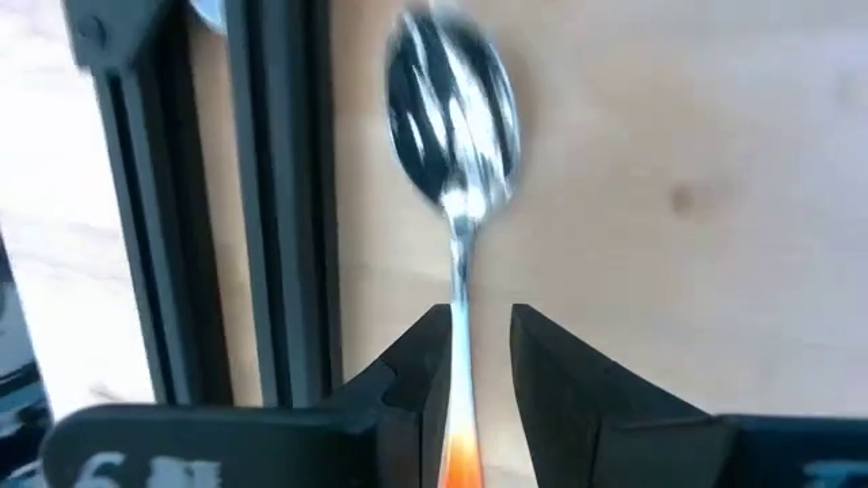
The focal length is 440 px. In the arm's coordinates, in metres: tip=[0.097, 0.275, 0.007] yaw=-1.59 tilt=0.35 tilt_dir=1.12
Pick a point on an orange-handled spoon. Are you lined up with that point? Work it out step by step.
Orange-handled spoon: pixel (455, 124)
Going straight down, the gripper lands at: (494, 300)
Error right in the picture ≈ -0.009 m
Error up in the picture ≈ 0.049 m
Picture right, in the arm's axes = (cos(yaw), sin(yaw)) = (cos(-1.59), sin(-1.59)) = (-0.019, -1.000)
Picture up, in the arm's axes = (-sin(yaw), cos(yaw)) = (1.000, -0.019)
Move = error right × picture right + error up × picture up = -0.009 × (-0.019, -1.000) + 0.049 × (1.000, -0.019) = (0.049, 0.008) m
Target = tip + move = (0.097, 0.275) + (0.049, 0.008) = (0.146, 0.283) m
Length of the move = √(0.049² + 0.008²) = 0.050 m
Lined up (within 0.02 m)? 0.050 ≥ 0.02, so no
